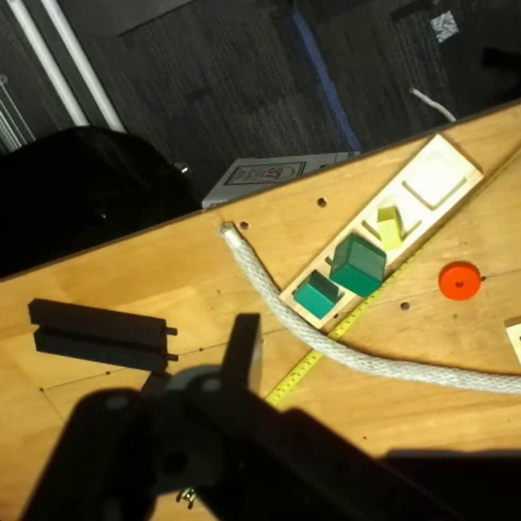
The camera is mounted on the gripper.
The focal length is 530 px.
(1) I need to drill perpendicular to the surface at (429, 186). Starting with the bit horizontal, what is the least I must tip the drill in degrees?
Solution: 83
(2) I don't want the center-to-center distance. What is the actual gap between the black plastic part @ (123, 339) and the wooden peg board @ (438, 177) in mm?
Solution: 142
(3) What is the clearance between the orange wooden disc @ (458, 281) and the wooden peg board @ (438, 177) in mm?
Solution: 34
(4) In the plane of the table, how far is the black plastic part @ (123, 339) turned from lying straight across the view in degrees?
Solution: 2
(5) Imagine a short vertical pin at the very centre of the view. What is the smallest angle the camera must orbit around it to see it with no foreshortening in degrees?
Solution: 59
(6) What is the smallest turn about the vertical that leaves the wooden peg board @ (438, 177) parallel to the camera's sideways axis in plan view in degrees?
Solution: 52
